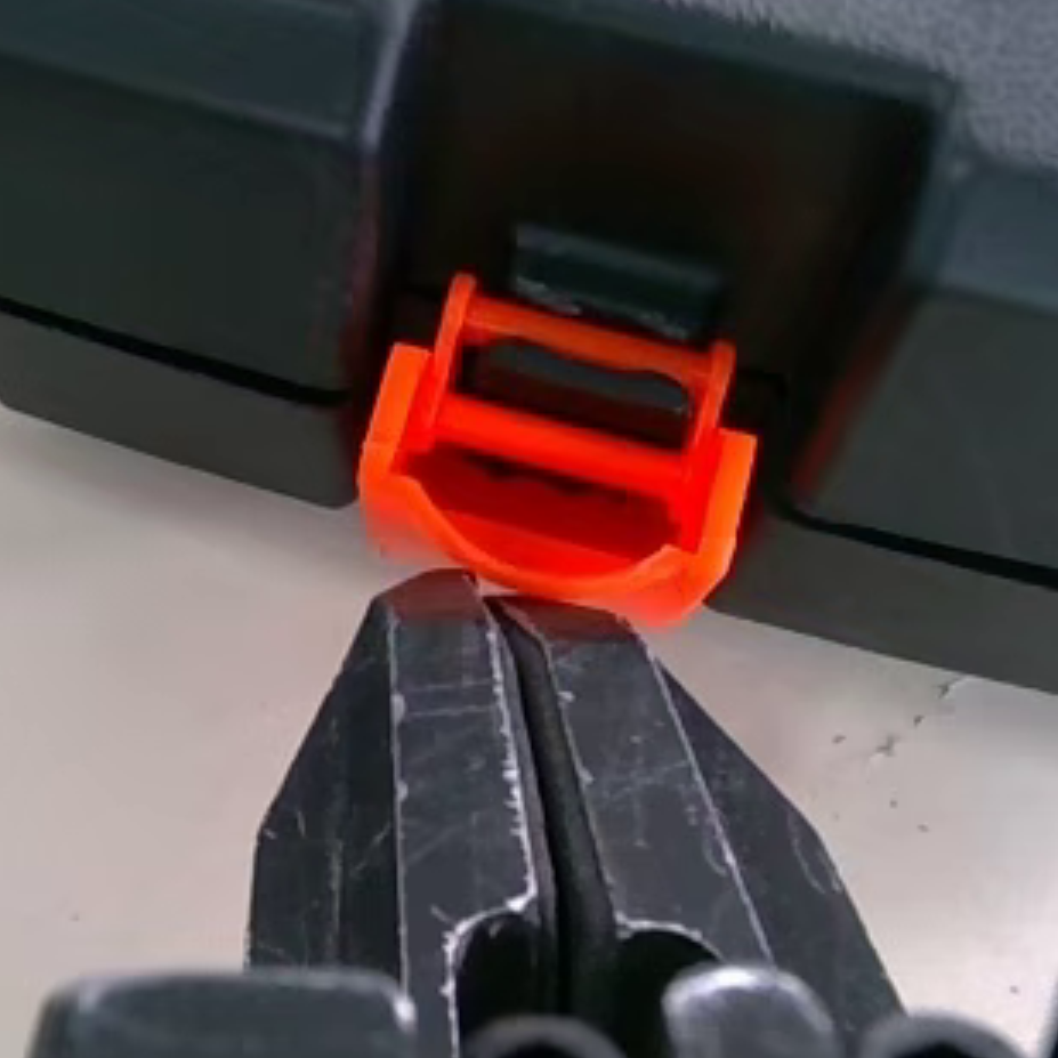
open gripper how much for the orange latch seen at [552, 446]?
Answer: The orange latch seen at [552, 446]: about 2.7 centimeters.
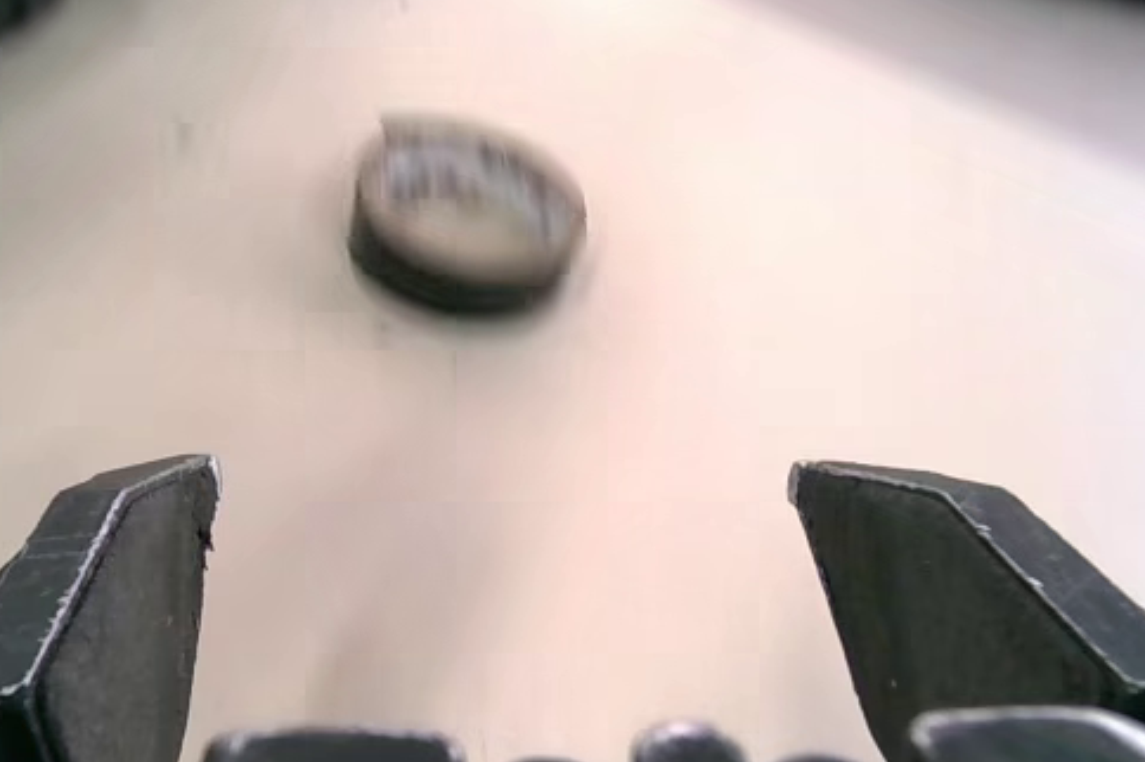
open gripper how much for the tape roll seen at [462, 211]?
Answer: The tape roll seen at [462, 211]: about 5.1 centimeters.
